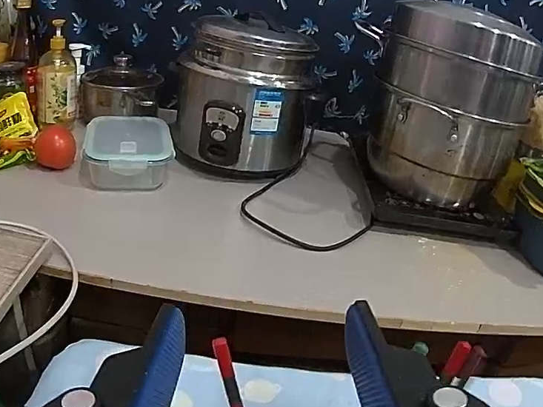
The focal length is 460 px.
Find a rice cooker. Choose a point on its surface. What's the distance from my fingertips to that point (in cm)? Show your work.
Where the fingertips would meet: pixel (262, 312), depth ~ 13.1 cm
Rice cooker: pixel (247, 82), depth ~ 71.9 cm
Ahead = object depth - fingertip depth = 71.9 - 13.1 = 58.8 cm
Right of the fingertips ~ -2.6 cm
Down from the fingertips ~ -21.4 cm
Distance = sqrt(ahead**2 + right**2 + down**2) = sqrt(58.8**2 + (-2.6)**2 + (-21.4)**2) = 62.6 cm
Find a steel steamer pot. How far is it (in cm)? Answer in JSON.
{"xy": [456, 72], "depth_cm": 61.9}
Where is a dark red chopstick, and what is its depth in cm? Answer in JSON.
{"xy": [222, 353], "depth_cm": 22.3}
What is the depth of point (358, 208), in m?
0.781
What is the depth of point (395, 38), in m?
0.687
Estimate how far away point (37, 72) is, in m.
0.810
